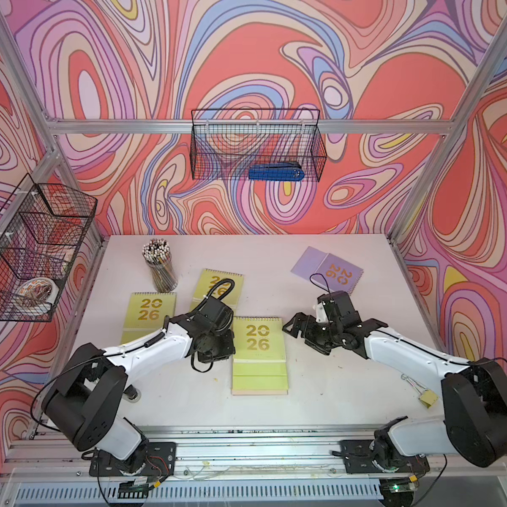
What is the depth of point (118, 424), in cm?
54.3
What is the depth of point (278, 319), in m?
0.951
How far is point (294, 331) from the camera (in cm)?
80.3
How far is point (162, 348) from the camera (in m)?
0.553
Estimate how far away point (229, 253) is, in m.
1.253
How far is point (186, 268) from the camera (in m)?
1.129
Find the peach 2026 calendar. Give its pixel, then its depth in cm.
(235, 392), 84.9 cm
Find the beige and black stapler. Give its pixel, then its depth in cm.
(129, 393), 81.4 cm
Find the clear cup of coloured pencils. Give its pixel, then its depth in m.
(157, 252), 0.927 m
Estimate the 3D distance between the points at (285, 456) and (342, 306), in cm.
40.2
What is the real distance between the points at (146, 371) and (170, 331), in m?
0.095
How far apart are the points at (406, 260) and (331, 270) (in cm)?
34.5
